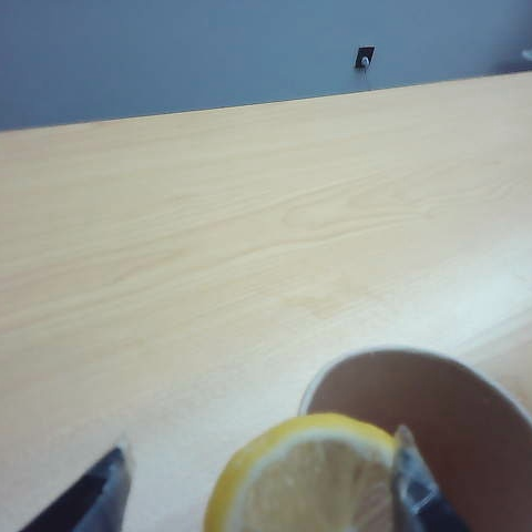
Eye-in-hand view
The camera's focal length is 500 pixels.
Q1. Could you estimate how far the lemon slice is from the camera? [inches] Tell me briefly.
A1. Somewhere near 4.3 inches.

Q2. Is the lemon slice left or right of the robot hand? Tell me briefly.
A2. Right.

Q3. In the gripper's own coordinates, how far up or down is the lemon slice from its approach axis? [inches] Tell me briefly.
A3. 0.5 inches down in the wrist view.

